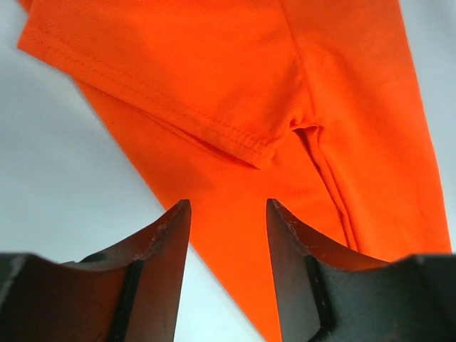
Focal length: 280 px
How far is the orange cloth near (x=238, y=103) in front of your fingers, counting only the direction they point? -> 7 centimeters
